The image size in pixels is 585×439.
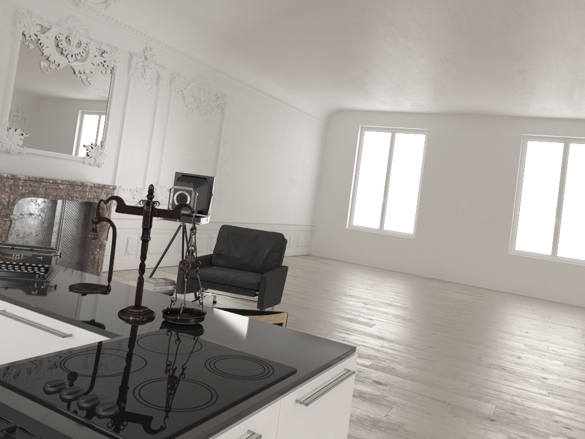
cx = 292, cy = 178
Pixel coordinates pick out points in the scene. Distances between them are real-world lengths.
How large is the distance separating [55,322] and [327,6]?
5.43 meters

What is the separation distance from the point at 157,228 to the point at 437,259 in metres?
6.66

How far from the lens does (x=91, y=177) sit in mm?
6782

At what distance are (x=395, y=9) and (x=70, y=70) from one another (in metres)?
4.10

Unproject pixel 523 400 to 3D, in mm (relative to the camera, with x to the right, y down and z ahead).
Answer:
(1893, 1812, 4138)

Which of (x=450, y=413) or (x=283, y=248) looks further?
(x=283, y=248)

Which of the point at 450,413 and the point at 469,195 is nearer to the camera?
the point at 450,413

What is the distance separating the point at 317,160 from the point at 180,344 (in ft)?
37.6

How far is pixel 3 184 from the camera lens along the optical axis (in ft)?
17.3

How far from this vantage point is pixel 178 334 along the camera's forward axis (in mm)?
1663

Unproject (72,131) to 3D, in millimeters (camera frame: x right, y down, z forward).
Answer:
(-2816, -605, 6457)

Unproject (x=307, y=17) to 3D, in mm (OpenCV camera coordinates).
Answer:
(203, -2169, 6780)

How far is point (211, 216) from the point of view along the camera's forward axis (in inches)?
363

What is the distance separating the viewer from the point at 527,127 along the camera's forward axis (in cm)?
1103

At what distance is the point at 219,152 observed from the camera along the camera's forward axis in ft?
30.1

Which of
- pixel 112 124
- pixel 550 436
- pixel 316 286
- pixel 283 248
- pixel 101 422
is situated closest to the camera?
pixel 101 422

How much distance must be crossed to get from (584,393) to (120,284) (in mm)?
4319

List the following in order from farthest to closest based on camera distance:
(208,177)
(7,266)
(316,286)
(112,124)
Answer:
(316,286) → (112,124) → (208,177) → (7,266)

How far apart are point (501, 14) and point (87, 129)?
5338mm

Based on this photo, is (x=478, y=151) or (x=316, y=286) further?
(x=478, y=151)

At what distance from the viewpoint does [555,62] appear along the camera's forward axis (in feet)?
23.8

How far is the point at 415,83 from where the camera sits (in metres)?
9.42

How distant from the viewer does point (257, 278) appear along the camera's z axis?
5.34m
